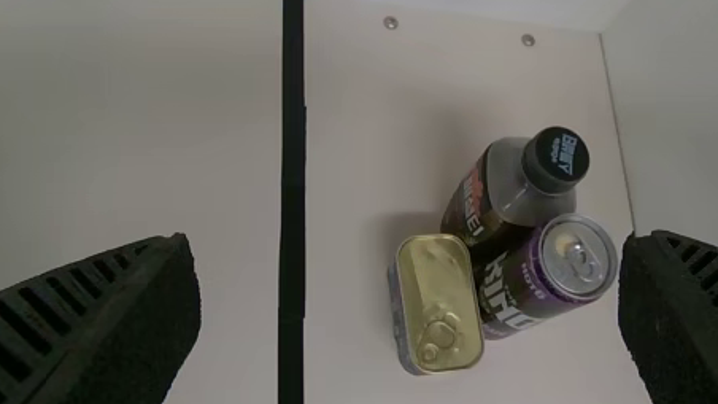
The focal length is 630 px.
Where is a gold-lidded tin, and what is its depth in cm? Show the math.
Position in the image: (432, 298)
Edges: (424, 236), (443, 371)
Size in pixels = sqrt((443 - 424)^2 + (371 - 236)^2) = 136 px
Real size ≈ 9.8 cm
Depth = focal length * real size / size in pixels = 630 * 9.8 / 136 = 45.4 cm
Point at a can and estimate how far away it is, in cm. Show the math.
Position in the image: (564, 268)
Edges: (529, 240), (558, 314)
Size in pixels = sqrt((558 - 529)^2 + (314 - 240)^2) = 79 px
Real size ≈ 5.1 cm
Depth = focal length * real size / size in pixels = 630 * 5.1 / 79 = 40.7 cm
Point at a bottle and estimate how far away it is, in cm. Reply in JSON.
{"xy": [521, 183], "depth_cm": 40.4}
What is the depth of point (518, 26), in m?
0.626
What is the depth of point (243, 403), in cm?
43.3
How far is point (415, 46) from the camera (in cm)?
57.9
